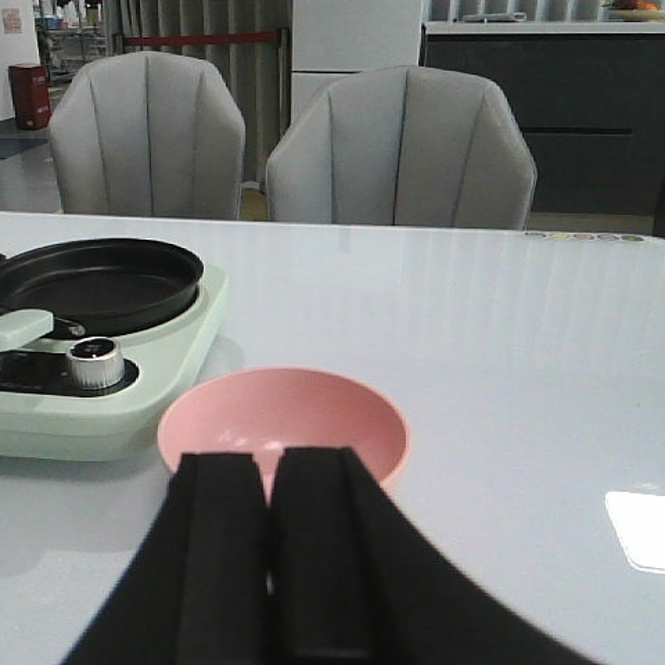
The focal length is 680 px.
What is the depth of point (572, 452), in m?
0.436
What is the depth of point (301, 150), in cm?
128.6
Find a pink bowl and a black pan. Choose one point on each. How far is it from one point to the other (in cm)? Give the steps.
Pink bowl: pixel (261, 412), depth ≈ 41.3 cm
Black pan: pixel (107, 287), depth ≈ 55.5 cm
Gap in the image plane ≈ 14.8 cm
Depth gap = 55.5 − 41.3 = 14.2 cm
Distance = √(gap in the image plane² + depth gap²) = √(14.8² + 14.2²) = 20.5 cm
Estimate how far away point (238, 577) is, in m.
0.083
